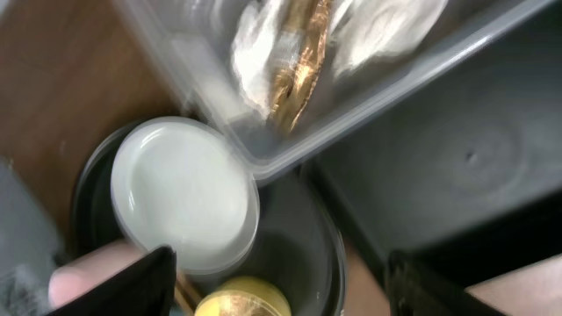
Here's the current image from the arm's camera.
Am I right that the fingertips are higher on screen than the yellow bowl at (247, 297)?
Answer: Yes
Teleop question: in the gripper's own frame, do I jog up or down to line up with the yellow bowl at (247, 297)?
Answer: Down
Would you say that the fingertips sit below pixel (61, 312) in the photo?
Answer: No
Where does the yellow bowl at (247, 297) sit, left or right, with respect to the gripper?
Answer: Left
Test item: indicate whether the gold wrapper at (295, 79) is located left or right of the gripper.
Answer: Right
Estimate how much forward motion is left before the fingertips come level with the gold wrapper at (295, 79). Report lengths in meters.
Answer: 0.193m
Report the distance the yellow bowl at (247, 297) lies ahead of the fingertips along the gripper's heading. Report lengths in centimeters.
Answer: 14.6cm
